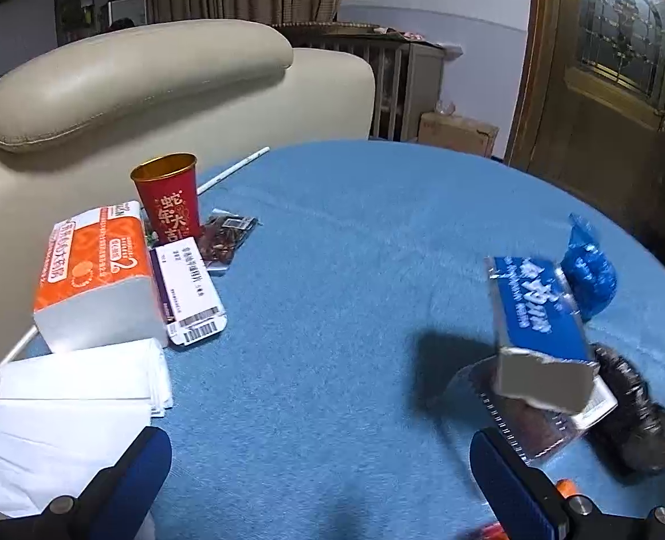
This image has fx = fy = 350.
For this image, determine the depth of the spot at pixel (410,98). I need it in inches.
Roughly 70.7 in

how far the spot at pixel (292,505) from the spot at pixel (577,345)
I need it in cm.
Roughly 16.8 cm

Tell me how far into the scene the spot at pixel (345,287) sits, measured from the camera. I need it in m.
Roughly 0.296 m

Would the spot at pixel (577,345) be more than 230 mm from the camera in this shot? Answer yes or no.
No

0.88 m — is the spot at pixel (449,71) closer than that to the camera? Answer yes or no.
No

